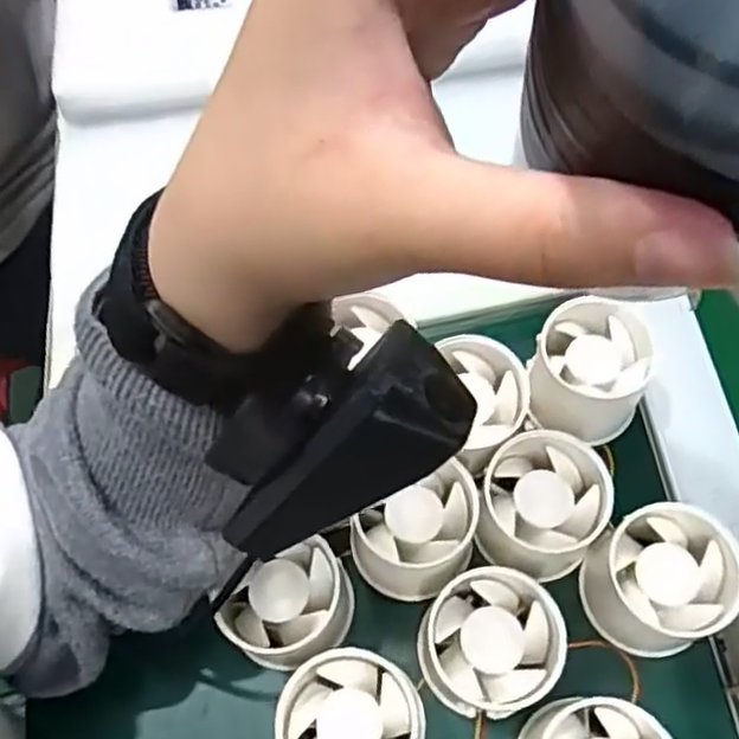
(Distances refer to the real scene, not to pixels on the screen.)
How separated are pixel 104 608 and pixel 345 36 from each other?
219 millimetres

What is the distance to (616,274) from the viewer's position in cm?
11.3

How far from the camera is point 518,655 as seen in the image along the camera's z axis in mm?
301

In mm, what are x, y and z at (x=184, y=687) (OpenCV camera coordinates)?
(-80, 138, 336)

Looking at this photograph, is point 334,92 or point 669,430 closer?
point 334,92

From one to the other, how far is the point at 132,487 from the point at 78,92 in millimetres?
320

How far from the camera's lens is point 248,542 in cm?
19.9

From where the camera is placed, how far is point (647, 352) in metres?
0.35

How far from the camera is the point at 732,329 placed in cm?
40.7

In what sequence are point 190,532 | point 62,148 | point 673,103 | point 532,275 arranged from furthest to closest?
point 62,148, point 190,532, point 532,275, point 673,103

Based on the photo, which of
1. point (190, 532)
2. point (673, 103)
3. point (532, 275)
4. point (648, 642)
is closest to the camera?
point (673, 103)

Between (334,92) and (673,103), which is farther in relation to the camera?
(334,92)

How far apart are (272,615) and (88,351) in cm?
15.5

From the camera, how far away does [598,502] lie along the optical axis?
12.65 inches

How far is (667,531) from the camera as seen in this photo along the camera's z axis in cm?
31.9

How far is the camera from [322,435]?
0.552 ft

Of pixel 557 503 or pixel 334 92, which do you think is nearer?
pixel 334 92

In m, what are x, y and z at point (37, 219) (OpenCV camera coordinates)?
(-0.284, -0.128, 0.661)

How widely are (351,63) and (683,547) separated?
26.0 cm

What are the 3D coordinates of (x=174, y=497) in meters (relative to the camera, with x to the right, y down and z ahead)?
(-0.060, 0.040, 0.239)

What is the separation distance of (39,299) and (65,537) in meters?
0.49

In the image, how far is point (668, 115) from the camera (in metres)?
0.09

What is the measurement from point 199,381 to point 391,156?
0.259 feet
